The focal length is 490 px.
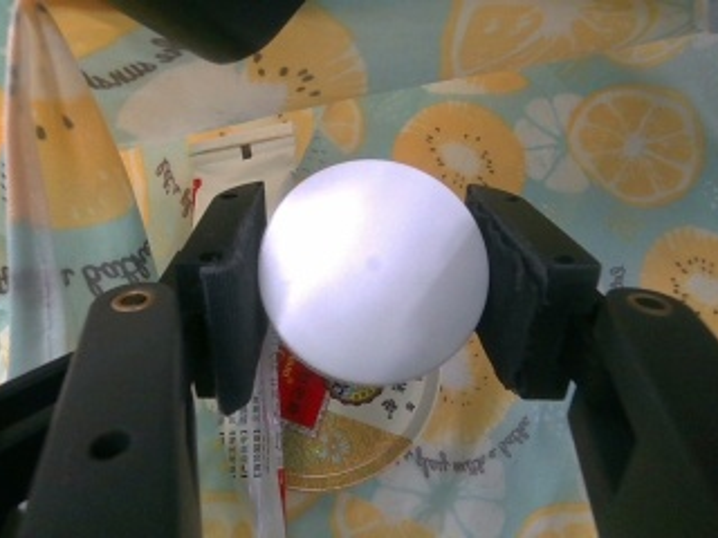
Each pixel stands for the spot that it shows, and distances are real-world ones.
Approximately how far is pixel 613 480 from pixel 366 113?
0.485 feet

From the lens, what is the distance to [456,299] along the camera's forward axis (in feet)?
0.257

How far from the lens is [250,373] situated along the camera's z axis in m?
0.084

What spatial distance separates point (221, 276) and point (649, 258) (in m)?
0.155

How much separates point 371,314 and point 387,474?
0.092 metres

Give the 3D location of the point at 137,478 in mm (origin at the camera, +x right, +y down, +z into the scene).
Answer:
(-21, 20, 44)

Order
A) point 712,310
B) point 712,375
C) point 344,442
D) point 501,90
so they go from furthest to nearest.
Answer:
point 501,90 > point 712,310 > point 344,442 > point 712,375

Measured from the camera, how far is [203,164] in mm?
138

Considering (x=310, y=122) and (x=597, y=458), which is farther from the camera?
(x=310, y=122)

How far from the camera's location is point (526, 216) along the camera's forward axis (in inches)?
3.70

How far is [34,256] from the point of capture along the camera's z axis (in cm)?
7.8

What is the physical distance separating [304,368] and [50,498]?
0.092 meters

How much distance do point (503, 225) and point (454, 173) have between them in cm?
9.3

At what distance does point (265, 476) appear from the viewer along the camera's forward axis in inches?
4.24

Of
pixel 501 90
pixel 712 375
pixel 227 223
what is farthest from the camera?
pixel 501 90

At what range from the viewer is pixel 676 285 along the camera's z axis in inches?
6.66

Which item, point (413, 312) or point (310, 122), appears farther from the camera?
point (310, 122)

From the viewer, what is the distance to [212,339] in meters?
0.078

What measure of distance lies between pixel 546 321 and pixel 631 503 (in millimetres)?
27

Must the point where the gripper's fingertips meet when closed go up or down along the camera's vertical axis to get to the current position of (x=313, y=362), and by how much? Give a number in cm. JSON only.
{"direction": "down", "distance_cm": 1.9}

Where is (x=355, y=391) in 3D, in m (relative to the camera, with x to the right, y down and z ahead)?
(-0.001, 0.033, 0.133)

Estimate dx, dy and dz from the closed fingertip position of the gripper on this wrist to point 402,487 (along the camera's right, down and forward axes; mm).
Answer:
(14, 70, 39)

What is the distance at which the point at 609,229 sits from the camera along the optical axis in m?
0.175

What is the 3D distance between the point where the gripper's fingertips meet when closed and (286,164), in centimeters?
5.1

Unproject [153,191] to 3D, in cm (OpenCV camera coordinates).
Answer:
(-5.7, -2.2, 13.2)

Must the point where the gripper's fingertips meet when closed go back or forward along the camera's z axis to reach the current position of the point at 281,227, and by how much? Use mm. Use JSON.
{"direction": "back", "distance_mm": 28}

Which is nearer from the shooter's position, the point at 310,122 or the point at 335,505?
the point at 335,505
